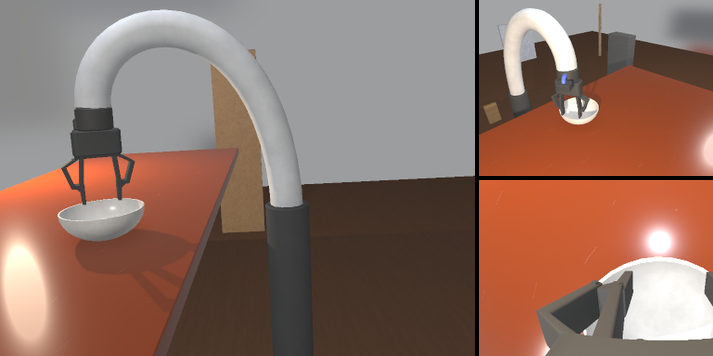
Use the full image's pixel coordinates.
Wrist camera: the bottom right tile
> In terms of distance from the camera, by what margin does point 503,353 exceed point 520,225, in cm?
The gap is 12.0 cm.
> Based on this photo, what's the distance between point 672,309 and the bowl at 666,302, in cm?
Close to 1.2 cm.
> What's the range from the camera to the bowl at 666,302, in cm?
Looks like 18.7 cm.
